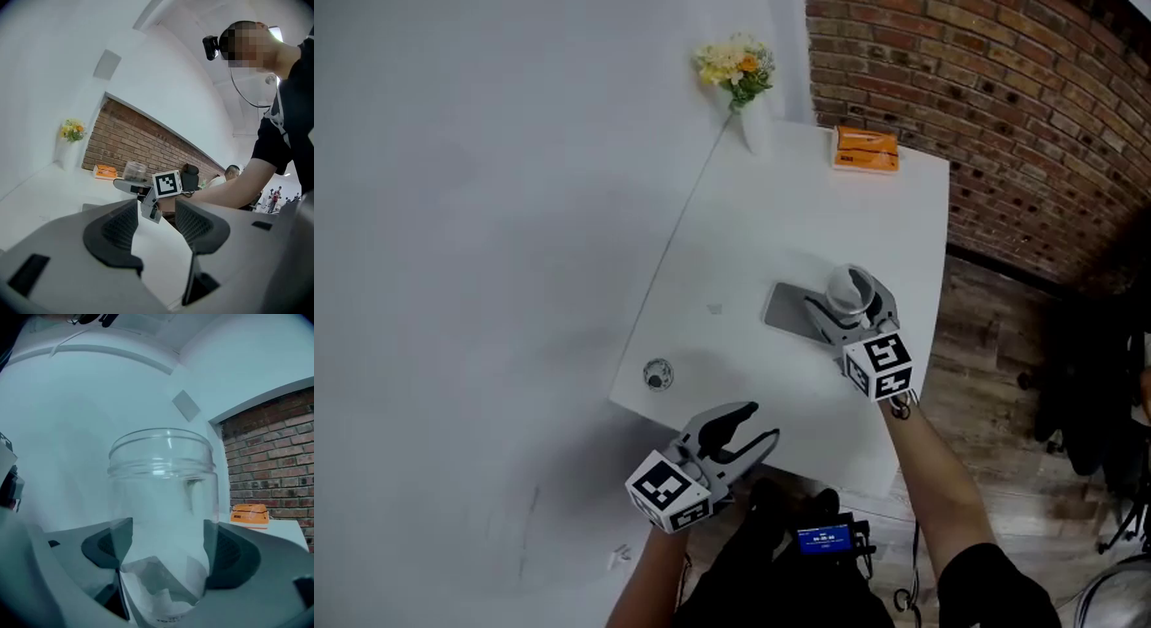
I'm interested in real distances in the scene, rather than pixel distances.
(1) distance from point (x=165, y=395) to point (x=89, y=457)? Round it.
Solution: approximately 71 centimetres
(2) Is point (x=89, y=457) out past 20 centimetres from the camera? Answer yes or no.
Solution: yes
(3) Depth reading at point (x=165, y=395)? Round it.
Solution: approximately 63 centimetres
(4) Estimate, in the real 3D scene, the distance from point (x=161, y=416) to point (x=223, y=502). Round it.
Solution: approximately 74 centimetres
